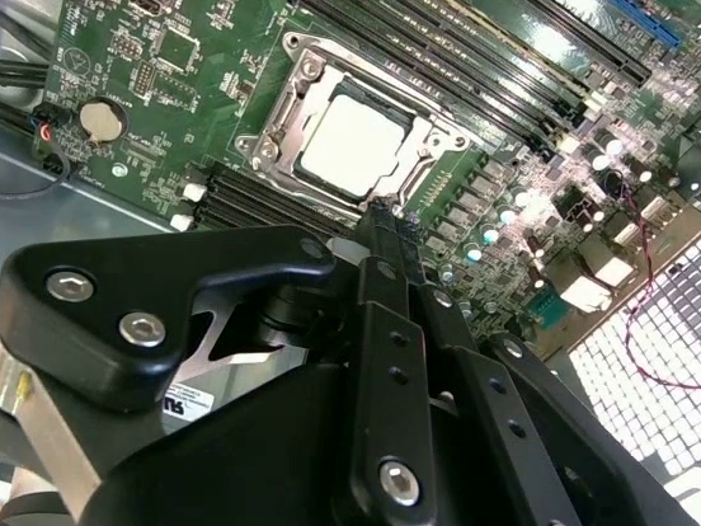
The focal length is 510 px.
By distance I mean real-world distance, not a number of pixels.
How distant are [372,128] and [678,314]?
169 millimetres

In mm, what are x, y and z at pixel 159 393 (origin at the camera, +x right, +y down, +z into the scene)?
(-28, 19, 73)

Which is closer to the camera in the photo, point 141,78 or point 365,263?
point 365,263

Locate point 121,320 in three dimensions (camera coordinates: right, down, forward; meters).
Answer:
(-0.033, 0.008, 0.071)

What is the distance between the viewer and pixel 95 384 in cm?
6.7

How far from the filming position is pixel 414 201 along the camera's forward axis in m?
0.274

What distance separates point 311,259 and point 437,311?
3.2 centimetres

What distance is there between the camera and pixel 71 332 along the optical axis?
6.6 cm

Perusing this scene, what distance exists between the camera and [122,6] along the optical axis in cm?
22.2

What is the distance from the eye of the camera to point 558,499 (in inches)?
2.78

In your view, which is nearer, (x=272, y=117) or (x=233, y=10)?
(x=233, y=10)

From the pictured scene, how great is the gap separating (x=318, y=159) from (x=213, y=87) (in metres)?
0.060

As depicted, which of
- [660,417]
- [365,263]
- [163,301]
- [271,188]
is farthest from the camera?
[271,188]

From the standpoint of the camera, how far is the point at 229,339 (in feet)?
0.347

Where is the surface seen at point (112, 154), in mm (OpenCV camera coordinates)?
(-124, -57, 260)

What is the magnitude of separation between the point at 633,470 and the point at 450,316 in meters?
0.047

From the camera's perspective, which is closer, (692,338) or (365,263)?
(365,263)

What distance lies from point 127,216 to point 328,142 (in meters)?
0.116

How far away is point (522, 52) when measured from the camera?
22.8 centimetres

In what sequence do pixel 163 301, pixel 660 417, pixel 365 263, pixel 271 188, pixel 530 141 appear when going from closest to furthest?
1. pixel 163 301
2. pixel 365 263
3. pixel 660 417
4. pixel 530 141
5. pixel 271 188

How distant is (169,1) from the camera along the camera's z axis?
0.220m

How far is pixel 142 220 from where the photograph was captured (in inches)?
10.79

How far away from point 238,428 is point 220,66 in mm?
209
